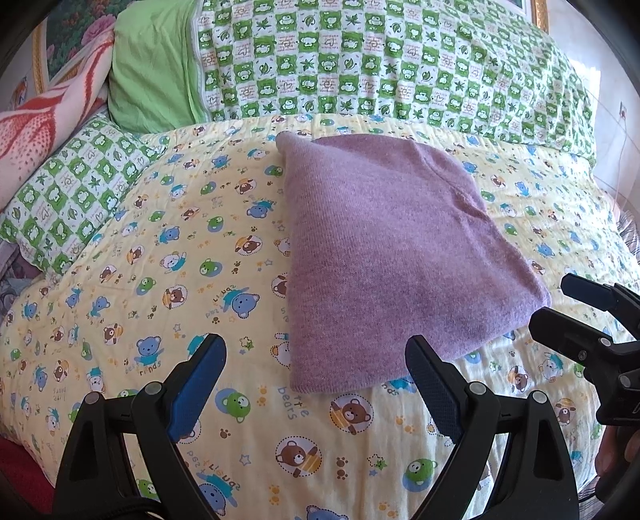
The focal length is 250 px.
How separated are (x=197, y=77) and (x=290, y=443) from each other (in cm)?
64.8

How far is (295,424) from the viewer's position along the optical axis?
0.161 m

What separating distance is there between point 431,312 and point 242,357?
6.30 inches

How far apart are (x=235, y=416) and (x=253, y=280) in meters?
0.141

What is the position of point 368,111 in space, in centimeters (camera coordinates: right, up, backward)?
(11.9, 34.7, -46.2)

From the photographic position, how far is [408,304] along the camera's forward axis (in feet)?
0.558

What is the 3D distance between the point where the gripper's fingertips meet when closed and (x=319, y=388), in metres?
0.057

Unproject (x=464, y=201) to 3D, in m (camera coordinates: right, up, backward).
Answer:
(0.166, 0.075, -0.232)

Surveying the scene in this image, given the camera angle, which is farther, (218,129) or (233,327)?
(218,129)

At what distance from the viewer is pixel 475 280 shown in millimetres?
165

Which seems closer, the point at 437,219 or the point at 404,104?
the point at 437,219

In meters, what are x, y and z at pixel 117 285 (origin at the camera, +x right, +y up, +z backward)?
(-0.265, -0.022, -0.256)

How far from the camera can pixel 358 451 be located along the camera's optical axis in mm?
143

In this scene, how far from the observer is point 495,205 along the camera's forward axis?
1.100 feet

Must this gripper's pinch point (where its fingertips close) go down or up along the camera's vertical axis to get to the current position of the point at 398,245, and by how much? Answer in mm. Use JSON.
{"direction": "up", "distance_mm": 53}

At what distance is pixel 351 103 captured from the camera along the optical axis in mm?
449

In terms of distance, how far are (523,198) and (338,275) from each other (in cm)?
43.6

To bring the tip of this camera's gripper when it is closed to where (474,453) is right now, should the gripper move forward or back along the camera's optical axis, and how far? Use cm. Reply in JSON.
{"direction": "back", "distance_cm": 9.0}

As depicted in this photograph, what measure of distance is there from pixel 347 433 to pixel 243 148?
0.450m

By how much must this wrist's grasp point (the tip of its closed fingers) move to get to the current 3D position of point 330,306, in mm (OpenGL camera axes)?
(12, 7, -49)

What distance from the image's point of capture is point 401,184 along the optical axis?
24.2 centimetres

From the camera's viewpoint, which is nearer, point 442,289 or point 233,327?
point 442,289

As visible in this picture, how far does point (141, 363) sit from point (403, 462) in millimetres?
250

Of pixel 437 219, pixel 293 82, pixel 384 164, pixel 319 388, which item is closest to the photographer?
pixel 319 388

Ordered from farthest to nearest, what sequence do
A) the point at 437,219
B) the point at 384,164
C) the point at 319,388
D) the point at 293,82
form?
the point at 293,82 → the point at 384,164 → the point at 437,219 → the point at 319,388

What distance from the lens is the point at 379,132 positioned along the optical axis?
0.416 meters

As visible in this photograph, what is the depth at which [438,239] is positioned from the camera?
0.646 feet
